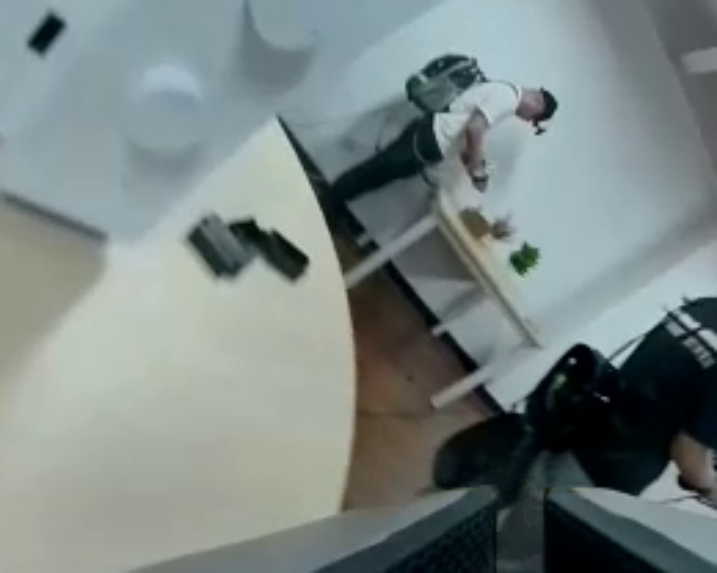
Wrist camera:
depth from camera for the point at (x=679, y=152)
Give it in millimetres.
2324 mm
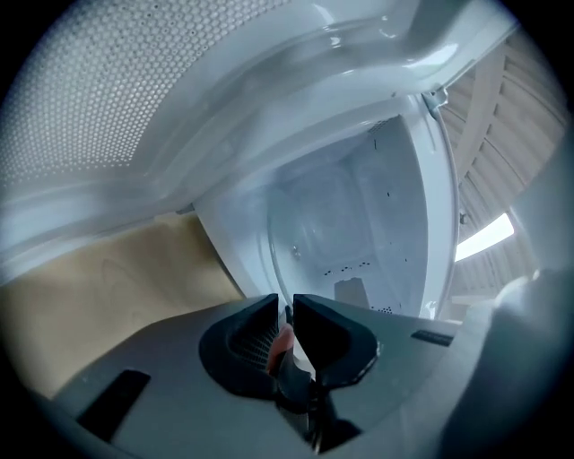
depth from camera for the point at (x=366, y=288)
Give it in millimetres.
271 mm
